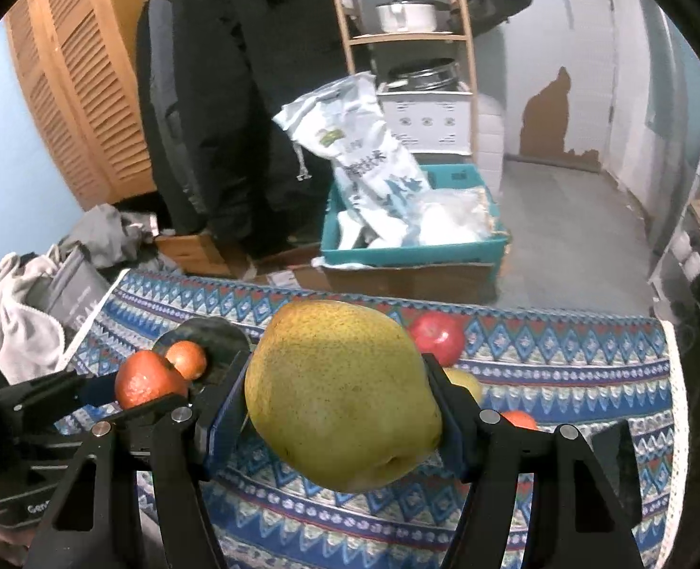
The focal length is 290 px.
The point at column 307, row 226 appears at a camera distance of 93.0 centimetres.
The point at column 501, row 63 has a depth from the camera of 66.2 centimetres.
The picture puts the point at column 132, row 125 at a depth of 57.3 centimetres.
